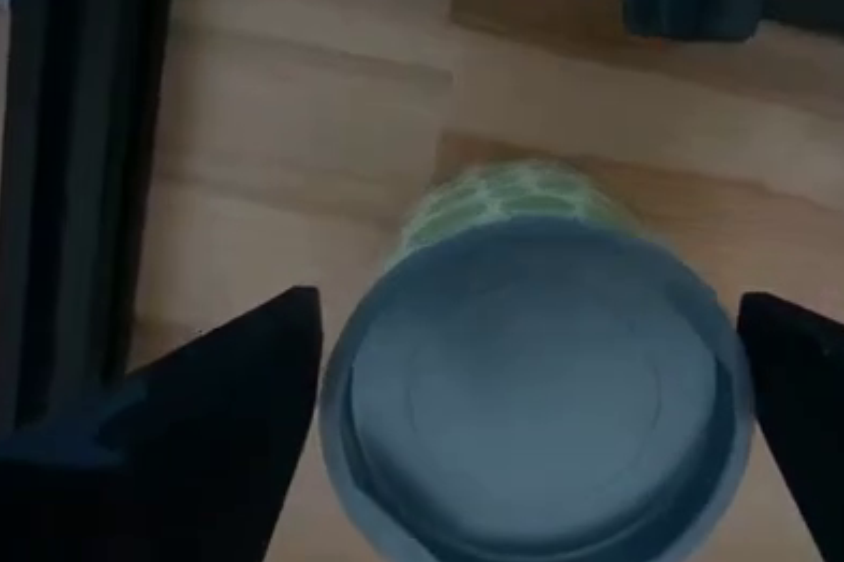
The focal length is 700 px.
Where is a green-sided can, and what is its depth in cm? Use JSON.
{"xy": [533, 395], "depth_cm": 10.4}
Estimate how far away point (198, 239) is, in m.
0.151
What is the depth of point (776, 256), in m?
0.149
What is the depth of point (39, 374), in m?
0.148
